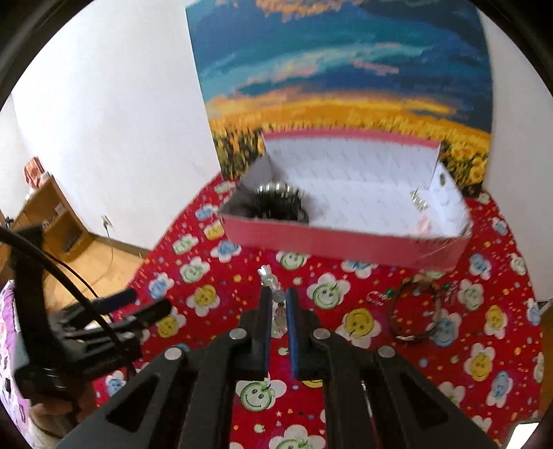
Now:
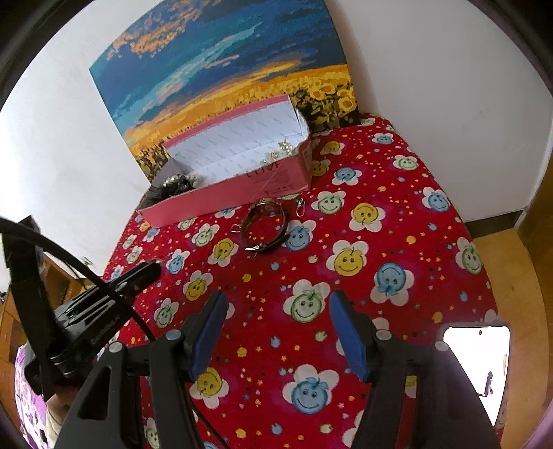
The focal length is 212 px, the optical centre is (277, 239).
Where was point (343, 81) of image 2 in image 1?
[482, 150]
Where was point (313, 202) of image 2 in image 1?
[458, 291]
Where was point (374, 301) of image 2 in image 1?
[488, 403]
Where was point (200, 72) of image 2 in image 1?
[344, 67]
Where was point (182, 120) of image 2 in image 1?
[298, 113]
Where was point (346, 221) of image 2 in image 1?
[482, 323]
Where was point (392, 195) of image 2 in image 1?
[512, 301]
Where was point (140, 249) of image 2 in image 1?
[206, 266]
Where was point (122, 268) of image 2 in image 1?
[170, 282]
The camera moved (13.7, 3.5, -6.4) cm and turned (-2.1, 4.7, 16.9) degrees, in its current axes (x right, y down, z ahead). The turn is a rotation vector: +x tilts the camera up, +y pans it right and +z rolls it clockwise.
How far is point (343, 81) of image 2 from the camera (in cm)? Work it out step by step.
Same point in image 1: (482, 150)
Lens distortion: too large to triangulate
Estimated depth ≈ 26.9 cm
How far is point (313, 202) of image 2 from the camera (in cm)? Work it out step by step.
Same point in image 1: (458, 291)
Lens distortion: too large to triangulate
Estimated depth ≈ 23.4 cm
